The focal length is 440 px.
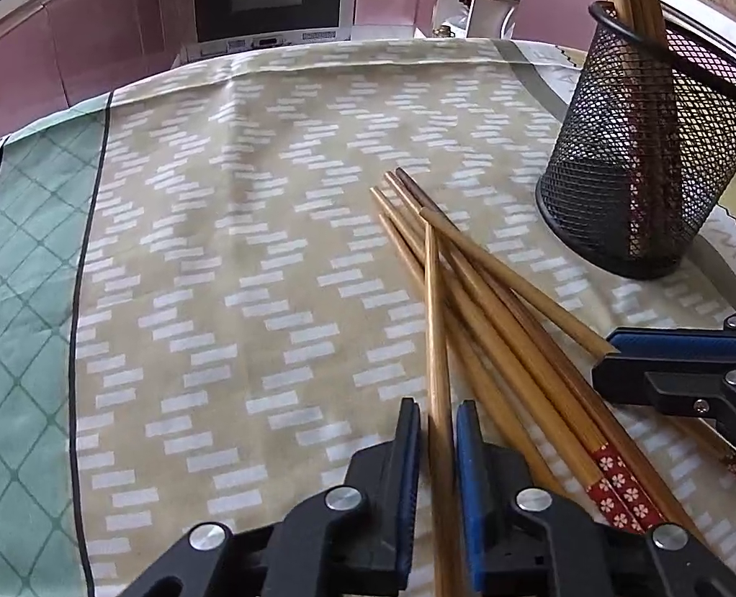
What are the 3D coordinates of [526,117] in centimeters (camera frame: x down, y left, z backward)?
(-11.3, -9.5, -24.6)

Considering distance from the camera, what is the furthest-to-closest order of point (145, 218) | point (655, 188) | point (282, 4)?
point (282, 4)
point (145, 218)
point (655, 188)

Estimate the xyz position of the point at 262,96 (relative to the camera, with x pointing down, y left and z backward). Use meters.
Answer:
(-0.115, 0.064, -0.231)

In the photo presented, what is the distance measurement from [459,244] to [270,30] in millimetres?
2355

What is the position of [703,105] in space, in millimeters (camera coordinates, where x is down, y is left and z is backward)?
(-65, -107, -104)

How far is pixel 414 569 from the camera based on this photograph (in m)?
0.101

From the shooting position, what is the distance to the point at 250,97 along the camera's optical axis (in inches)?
9.01

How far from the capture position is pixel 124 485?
0.111 meters

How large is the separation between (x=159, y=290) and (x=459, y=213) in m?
0.127

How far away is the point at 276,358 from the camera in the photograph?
0.140 meters

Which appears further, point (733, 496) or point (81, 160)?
point (81, 160)

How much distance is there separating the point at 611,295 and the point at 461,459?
0.357 ft

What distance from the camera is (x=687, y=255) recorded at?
7.01 inches

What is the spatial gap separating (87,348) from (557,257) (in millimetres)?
189

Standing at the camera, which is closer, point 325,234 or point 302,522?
point 302,522

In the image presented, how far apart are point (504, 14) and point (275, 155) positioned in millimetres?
1601

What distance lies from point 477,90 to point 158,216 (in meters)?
0.206

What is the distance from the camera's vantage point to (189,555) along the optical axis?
64 millimetres

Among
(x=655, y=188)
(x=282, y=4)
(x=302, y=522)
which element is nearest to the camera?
(x=302, y=522)

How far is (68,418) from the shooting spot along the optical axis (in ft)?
0.399

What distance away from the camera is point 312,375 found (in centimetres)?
13.8

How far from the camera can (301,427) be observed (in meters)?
0.126

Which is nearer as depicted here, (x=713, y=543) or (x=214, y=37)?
(x=713, y=543)
